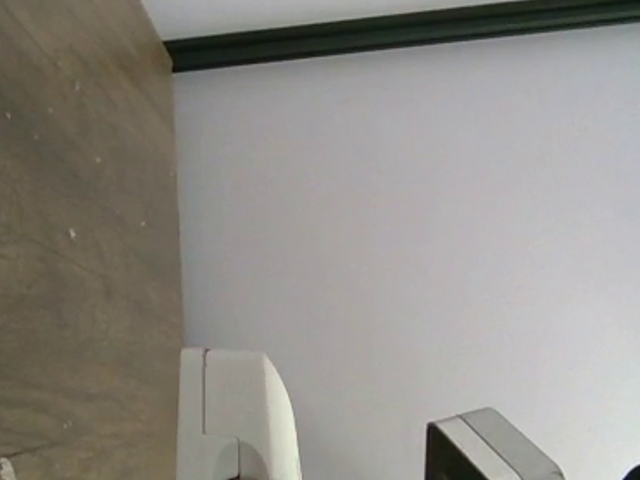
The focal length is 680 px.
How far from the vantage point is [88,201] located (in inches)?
17.87

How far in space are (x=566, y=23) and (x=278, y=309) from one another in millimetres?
463

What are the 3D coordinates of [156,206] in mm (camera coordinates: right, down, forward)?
(-159, -32, 645)

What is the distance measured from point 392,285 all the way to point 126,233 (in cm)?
34.4

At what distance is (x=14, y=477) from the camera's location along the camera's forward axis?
0.302 m

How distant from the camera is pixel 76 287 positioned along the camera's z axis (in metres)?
0.413

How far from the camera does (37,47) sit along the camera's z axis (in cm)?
39.1

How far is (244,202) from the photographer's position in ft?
2.626

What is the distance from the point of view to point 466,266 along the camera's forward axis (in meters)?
0.786

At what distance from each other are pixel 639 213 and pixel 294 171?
38.7 cm

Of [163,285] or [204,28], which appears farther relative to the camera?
[204,28]

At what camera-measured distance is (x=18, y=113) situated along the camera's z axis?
0.353m

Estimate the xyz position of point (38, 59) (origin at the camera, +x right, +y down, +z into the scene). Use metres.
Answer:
(-0.166, -0.106, 0.392)

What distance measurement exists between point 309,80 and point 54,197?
1.612 ft

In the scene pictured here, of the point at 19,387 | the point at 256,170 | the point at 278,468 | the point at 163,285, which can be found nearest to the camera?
the point at 278,468

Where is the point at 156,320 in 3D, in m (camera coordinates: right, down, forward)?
(-0.150, 0.073, 0.603)

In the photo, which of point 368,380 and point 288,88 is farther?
point 288,88

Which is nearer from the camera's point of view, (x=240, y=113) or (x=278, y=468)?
(x=278, y=468)

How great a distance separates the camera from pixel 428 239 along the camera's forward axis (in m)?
0.793

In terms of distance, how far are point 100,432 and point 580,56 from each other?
689mm

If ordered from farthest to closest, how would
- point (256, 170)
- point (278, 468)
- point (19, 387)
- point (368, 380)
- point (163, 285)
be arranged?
point (256, 170), point (368, 380), point (163, 285), point (19, 387), point (278, 468)

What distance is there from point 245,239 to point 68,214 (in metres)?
0.385

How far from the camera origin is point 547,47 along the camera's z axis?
0.840 metres
